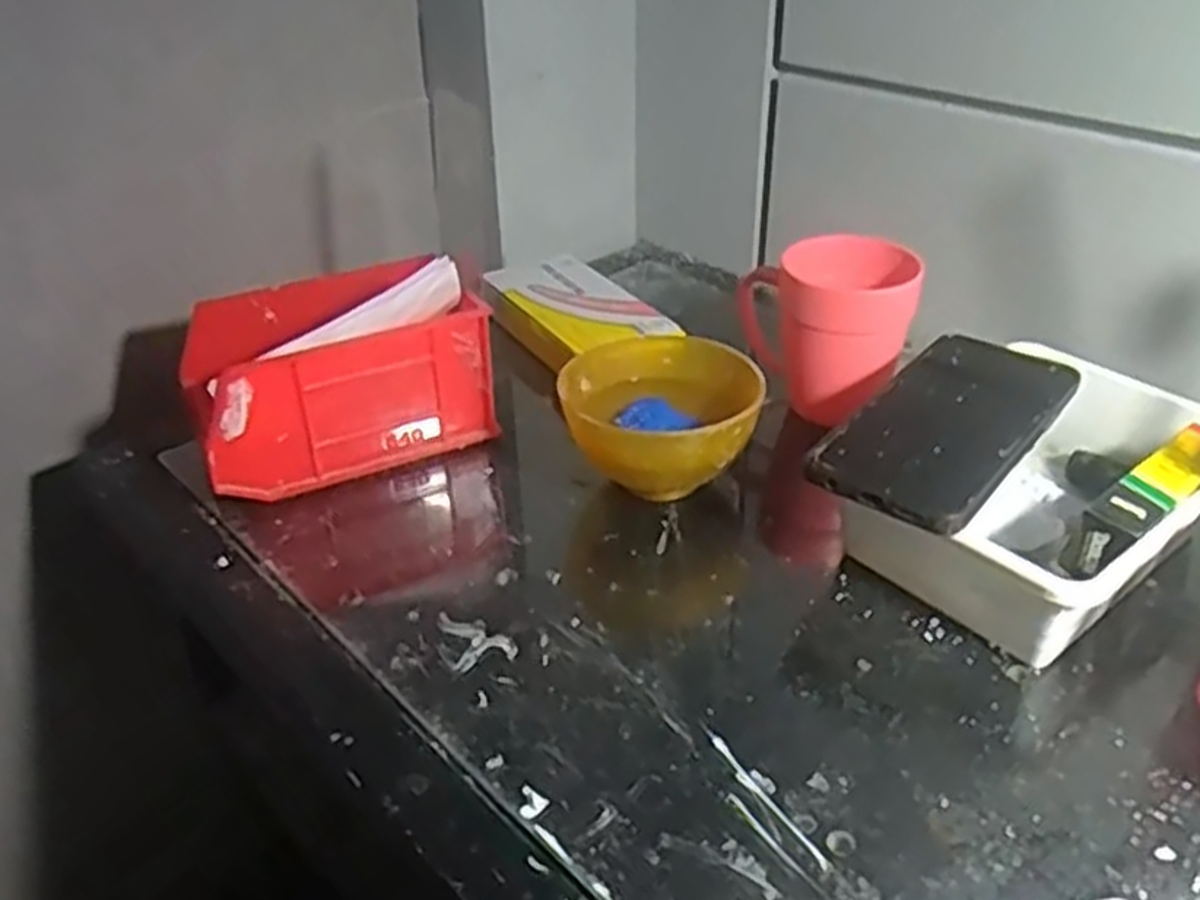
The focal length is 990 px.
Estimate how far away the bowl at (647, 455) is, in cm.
56.5
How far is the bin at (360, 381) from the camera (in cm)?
58.5
